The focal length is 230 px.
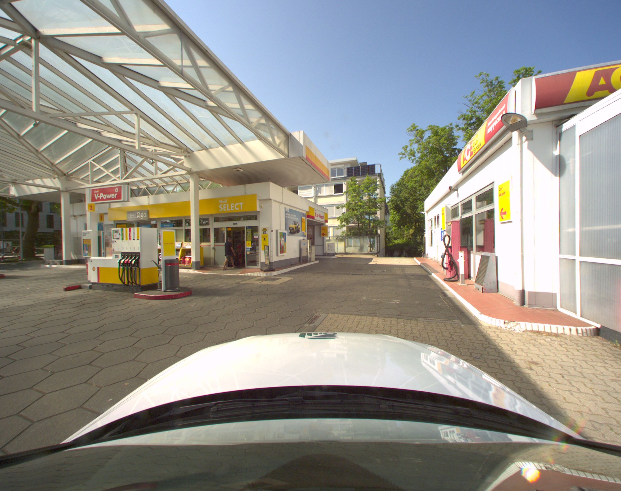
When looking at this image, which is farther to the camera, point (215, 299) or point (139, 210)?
point (139, 210)

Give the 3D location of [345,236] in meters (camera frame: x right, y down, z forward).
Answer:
(3.43, -0.78, 25.75)

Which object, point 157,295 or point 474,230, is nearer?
point 157,295

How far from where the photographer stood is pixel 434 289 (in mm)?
6884

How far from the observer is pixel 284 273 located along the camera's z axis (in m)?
10.7

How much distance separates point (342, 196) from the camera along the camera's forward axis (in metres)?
28.8

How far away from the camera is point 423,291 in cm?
654

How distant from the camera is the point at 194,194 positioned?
38.6 ft

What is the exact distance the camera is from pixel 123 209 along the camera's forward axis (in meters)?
14.4

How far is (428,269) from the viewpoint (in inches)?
430

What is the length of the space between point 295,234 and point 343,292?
27.3ft

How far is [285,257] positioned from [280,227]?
176 centimetres

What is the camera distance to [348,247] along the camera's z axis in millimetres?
28656

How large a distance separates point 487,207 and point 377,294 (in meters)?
3.83

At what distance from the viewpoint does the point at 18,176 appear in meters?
15.5

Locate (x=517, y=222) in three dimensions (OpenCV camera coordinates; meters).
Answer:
(4.17, -0.44, 4.78)

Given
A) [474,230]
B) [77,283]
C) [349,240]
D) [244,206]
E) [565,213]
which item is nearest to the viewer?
[565,213]

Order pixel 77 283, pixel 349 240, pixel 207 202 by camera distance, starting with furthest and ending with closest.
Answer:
pixel 349 240
pixel 207 202
pixel 77 283

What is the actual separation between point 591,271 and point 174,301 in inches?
351

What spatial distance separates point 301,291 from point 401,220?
109ft

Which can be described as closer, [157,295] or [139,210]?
[157,295]

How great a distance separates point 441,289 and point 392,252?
1244 inches

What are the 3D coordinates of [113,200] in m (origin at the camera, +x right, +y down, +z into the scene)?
(-6.41, -1.36, 7.39)
